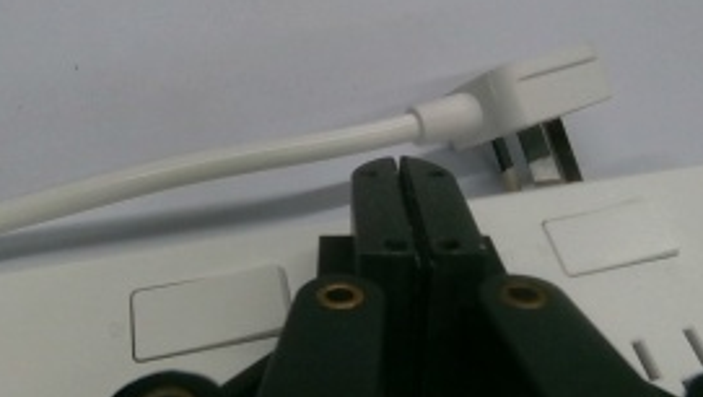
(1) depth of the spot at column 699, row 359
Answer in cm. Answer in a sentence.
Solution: Seen from the camera, the spot at column 699, row 359 lies at a depth of 11.6 centimeters.
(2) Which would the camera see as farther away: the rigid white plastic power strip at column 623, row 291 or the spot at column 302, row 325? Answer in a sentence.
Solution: Comparing how far the rigid white plastic power strip at column 623, row 291 and the spot at column 302, row 325 are from the camera, the farther is the rigid white plastic power strip at column 623, row 291.
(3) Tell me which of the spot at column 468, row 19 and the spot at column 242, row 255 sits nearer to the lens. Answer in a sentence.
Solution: Between the spot at column 468, row 19 and the spot at column 242, row 255, the one closer to the camera is the spot at column 242, row 255.
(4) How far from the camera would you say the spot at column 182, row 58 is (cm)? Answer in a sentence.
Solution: The spot at column 182, row 58 sits 17.5 centimeters from the camera.
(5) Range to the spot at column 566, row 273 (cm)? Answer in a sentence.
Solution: The distance from the camera to the spot at column 566, row 273 is 12.2 centimeters.
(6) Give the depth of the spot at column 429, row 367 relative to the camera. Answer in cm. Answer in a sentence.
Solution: The distance between the camera and the spot at column 429, row 367 comes out to 8.0 centimeters.
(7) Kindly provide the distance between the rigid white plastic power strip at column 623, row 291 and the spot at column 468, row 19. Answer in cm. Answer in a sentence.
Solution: The vector from the rigid white plastic power strip at column 623, row 291 to the spot at column 468, row 19 has a length of 11.7 centimeters.
